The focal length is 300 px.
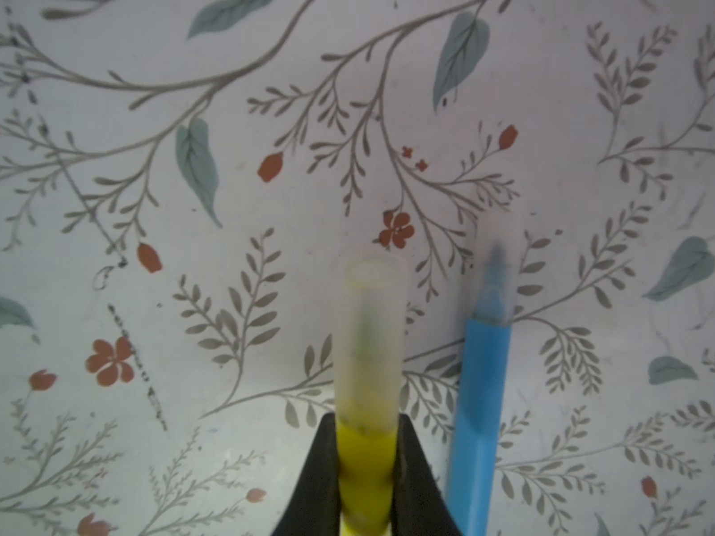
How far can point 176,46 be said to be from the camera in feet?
0.318

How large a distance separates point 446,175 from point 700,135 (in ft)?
0.331

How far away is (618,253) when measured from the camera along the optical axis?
112mm

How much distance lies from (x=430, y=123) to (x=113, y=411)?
5.77 inches

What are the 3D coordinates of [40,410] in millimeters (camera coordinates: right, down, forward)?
(-110, 46, 109)

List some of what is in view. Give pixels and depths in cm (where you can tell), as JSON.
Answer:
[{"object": "slim yellow plastic pen", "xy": [366, 468], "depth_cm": 7.7}, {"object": "frosted translucent cap", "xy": [371, 334]}, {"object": "slim blue plastic pen", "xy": [479, 408], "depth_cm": 10.5}]

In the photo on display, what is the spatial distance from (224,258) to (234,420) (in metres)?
0.056

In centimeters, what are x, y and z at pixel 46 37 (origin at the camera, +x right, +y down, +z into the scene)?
(-9.7, -6.7, 9.5)

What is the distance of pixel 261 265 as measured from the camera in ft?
0.349

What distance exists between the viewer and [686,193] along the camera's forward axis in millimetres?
111

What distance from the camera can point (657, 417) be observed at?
0.399ft

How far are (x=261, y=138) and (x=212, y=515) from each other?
0.131 m

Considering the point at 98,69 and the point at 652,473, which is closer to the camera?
the point at 98,69

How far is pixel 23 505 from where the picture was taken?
11.2 cm

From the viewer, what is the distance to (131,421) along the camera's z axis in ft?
0.363

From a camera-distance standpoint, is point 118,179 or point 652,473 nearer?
point 118,179

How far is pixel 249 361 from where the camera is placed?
0.110m
